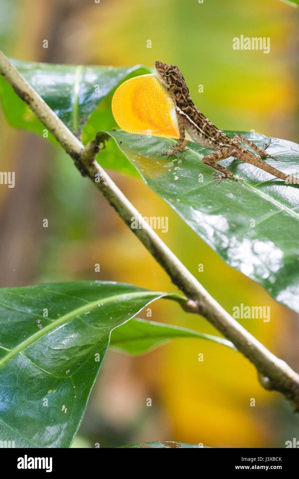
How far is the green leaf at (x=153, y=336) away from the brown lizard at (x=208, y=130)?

Around 0.076 metres.

